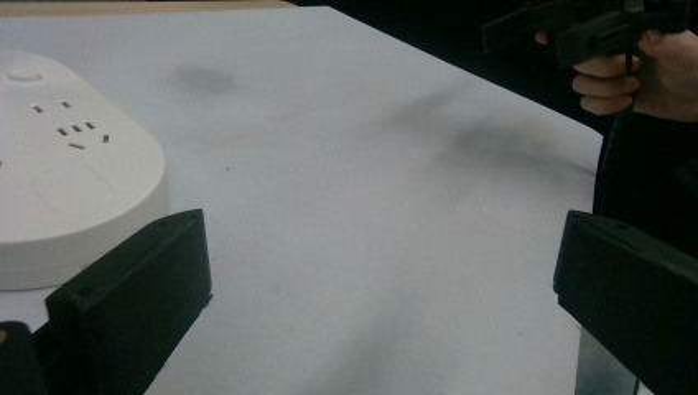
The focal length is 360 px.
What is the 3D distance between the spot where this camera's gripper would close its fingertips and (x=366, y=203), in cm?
13.6

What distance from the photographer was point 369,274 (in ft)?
0.666

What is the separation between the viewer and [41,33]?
0.305 meters

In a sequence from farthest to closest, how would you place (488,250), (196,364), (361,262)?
(488,250), (361,262), (196,364)

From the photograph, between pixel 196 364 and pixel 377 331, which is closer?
pixel 196 364

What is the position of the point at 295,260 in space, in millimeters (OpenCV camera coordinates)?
(-29, 34, 196)

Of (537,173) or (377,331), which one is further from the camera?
(537,173)

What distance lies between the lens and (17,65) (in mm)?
212

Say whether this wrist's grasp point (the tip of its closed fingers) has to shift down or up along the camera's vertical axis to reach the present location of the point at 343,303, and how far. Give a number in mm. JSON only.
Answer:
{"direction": "down", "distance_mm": 47}

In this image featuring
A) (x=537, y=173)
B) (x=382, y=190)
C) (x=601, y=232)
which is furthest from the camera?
(x=537, y=173)

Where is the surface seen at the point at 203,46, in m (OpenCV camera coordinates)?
(-0.152, -0.157, 0.370)

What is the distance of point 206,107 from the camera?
0.941ft

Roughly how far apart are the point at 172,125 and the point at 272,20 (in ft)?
0.998

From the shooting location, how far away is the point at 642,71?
0.979 ft

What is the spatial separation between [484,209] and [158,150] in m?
0.231

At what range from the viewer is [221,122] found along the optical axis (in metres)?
0.277

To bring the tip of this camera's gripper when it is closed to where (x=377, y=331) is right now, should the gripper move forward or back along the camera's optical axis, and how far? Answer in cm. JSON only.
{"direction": "forward", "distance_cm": 6.3}

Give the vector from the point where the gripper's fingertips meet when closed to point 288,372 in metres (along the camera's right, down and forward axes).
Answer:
(-0.035, 0.067, 0.037)

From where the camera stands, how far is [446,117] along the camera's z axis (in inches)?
15.79

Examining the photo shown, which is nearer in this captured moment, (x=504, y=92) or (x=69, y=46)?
(x=69, y=46)

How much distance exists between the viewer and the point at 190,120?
26.7cm

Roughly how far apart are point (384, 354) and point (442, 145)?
229 mm

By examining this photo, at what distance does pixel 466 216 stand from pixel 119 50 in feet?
1.099

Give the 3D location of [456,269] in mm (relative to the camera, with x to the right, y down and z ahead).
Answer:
(68, 45, 225)

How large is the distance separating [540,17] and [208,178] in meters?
0.299

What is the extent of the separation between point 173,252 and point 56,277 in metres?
0.112

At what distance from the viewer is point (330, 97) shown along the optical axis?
35.8 centimetres
